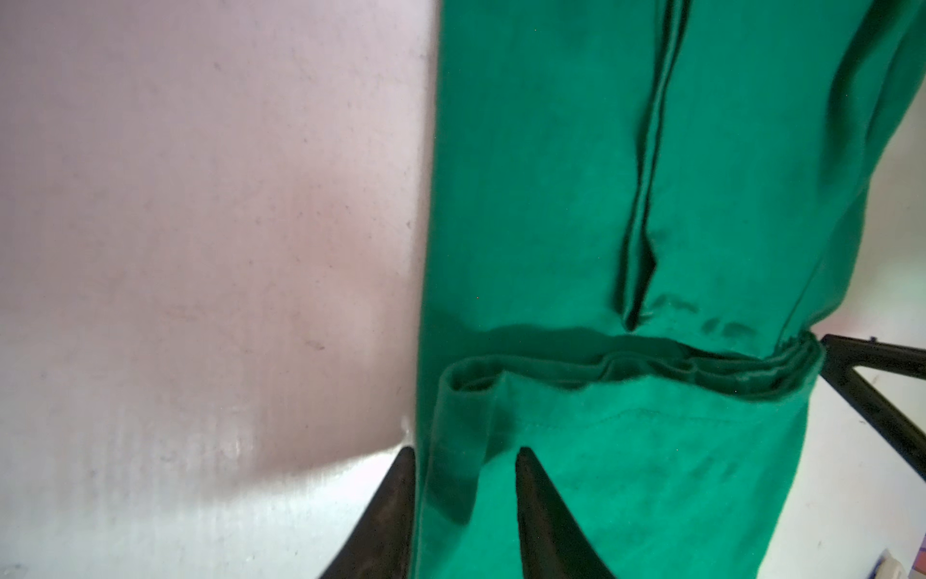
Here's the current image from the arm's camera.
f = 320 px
Input: Fingertips to the cloth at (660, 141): how far?
Output: 111 millimeters
